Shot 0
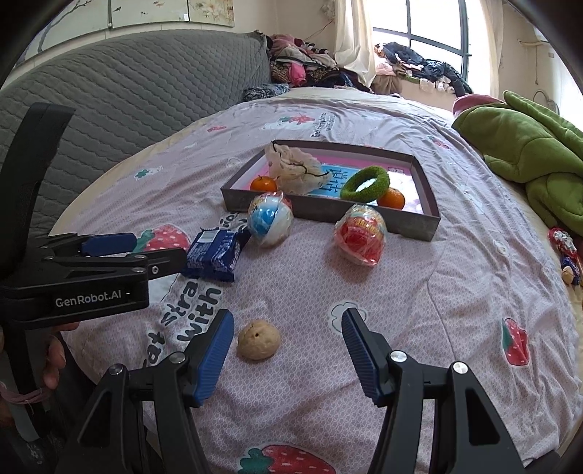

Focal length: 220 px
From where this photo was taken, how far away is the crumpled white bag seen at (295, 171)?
Roughly 30.2 cm from the viewpoint.
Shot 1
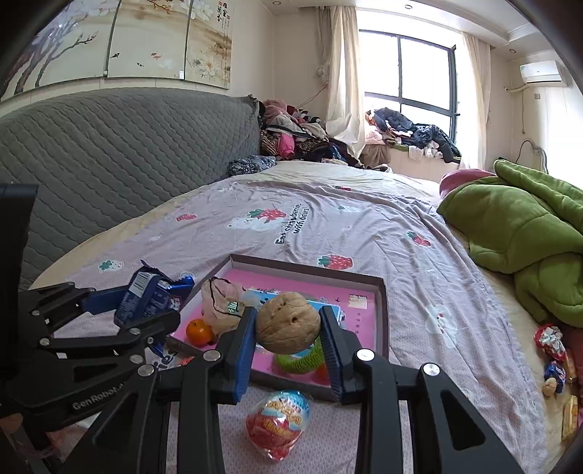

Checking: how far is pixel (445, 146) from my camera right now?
Approximately 201.9 cm.
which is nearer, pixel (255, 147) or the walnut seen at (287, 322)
The walnut seen at (287, 322) is nearer.
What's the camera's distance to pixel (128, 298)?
Around 14.7 cm.
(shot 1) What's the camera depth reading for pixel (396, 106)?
Maybe 246.1 cm.
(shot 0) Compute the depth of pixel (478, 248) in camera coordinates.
About 22.8 cm.
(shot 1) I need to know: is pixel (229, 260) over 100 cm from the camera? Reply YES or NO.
NO
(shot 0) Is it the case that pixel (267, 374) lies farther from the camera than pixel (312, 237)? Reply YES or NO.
NO
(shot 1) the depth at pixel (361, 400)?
Depth: 6.1 cm.
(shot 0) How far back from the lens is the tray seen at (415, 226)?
Roughly 24.4 cm.
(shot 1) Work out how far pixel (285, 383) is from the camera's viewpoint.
Depth: 21.5 cm.
